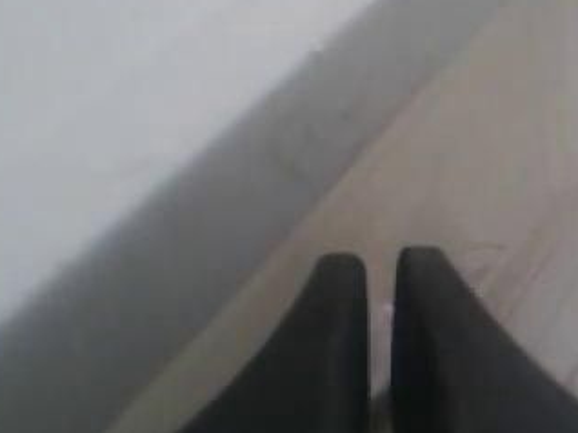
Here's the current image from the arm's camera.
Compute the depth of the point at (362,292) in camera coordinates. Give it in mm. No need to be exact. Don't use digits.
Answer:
one hundred four millimetres
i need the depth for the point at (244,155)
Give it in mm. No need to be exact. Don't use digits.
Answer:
one hundred eight millimetres
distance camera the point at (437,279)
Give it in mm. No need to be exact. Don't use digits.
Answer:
one hundred six millimetres
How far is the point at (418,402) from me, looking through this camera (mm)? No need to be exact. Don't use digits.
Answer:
ninety millimetres
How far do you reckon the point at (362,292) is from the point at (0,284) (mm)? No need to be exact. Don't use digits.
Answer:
thirty-nine millimetres
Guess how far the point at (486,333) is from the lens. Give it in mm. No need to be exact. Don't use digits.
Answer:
ninety-two millimetres
